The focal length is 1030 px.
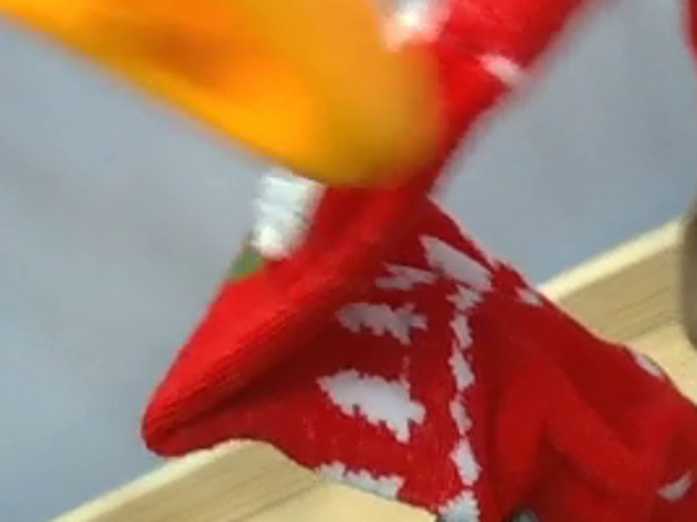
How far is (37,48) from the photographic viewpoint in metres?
0.482

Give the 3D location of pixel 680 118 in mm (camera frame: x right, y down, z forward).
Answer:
(176, -76, 541)

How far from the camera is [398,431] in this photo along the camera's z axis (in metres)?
0.123

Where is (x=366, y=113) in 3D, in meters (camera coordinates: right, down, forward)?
(0.002, -0.014, 0.103)

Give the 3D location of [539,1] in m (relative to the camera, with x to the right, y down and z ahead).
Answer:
(0.021, -0.028, 0.114)

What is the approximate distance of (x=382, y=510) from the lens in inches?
20.21

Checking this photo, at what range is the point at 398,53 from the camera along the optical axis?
0.105 meters

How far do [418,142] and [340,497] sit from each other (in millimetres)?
447

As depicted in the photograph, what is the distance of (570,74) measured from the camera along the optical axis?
52.1cm

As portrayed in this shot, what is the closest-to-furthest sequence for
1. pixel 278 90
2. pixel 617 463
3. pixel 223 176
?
pixel 278 90, pixel 617 463, pixel 223 176

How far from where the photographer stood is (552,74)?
20.49 inches

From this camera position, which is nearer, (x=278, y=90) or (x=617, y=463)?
(x=278, y=90)

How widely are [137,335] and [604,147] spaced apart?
0.269 metres

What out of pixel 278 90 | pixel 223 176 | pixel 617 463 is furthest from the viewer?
pixel 223 176

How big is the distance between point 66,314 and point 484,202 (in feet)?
0.738

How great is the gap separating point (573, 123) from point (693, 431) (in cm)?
39.9

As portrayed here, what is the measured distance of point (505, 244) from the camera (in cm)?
57.1

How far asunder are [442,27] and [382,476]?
0.168 feet

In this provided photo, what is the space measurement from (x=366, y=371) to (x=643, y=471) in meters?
0.046

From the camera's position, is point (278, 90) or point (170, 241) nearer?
point (278, 90)

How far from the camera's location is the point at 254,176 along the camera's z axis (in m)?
0.530

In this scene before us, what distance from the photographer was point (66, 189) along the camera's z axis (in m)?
0.518
